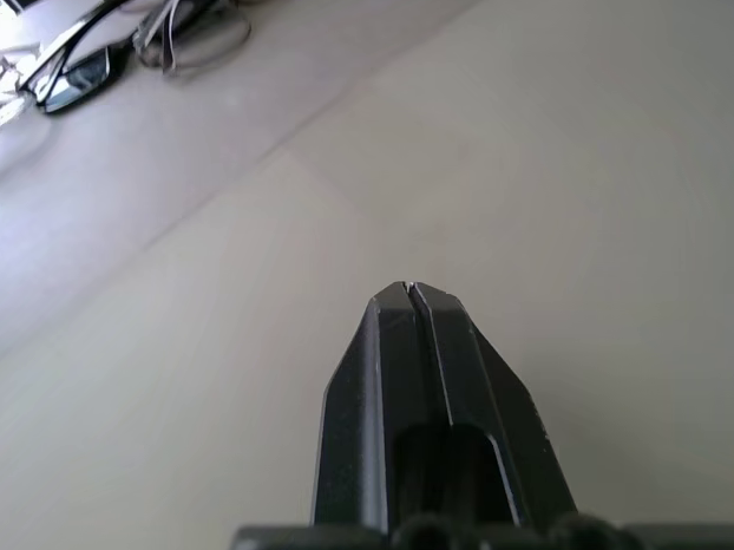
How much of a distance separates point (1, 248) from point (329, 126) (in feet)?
0.62

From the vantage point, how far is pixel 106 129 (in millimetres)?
304

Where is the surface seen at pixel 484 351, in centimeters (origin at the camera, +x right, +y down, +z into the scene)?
(1.8, 1.2, 7.2)

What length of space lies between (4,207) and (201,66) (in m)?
0.15

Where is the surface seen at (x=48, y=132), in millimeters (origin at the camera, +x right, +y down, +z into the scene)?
(-225, -101, 327)

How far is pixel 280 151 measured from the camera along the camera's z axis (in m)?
0.22

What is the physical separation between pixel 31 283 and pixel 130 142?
4.18 inches

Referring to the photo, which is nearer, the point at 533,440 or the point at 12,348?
the point at 533,440

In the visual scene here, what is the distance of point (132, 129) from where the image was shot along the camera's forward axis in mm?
292

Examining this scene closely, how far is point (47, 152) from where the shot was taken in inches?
12.19

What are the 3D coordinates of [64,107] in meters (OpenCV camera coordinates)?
(-0.224, -0.124, 0.342)

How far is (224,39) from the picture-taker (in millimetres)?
323

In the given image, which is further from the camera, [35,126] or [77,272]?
[35,126]

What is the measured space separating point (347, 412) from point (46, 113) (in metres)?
0.39

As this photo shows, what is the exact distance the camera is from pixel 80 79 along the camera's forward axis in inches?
13.65

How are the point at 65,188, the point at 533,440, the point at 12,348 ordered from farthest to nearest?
1. the point at 65,188
2. the point at 12,348
3. the point at 533,440

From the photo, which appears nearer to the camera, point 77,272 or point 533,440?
point 533,440

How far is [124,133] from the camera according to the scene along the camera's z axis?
0.29 metres

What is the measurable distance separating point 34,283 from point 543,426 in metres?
0.24

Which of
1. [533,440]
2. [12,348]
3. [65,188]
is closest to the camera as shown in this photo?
[533,440]

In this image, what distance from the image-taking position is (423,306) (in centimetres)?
7.9

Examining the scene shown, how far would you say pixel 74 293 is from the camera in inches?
8.18

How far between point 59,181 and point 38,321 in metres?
0.12
